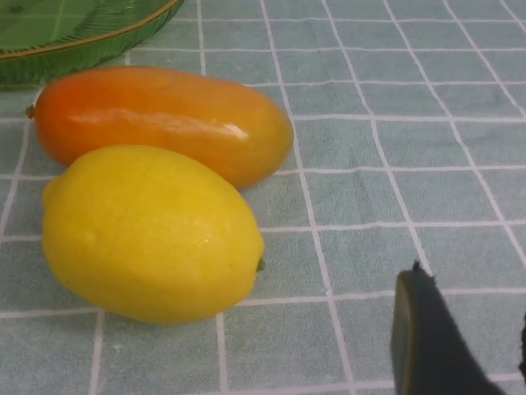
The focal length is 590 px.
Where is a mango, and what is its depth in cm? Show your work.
Location: (162, 121)
Edges: (35, 106), (292, 141)
Apparent span = sqrt((292 - 35)**2 + (141 - 106)**2) = 259 px
Real span ~ 11.8 cm
Depth = focal length * real span / apparent span = 590 * 11.8 / 259 = 26.9 cm
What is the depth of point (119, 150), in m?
0.226
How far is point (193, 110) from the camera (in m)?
0.255
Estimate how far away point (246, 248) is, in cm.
21.6
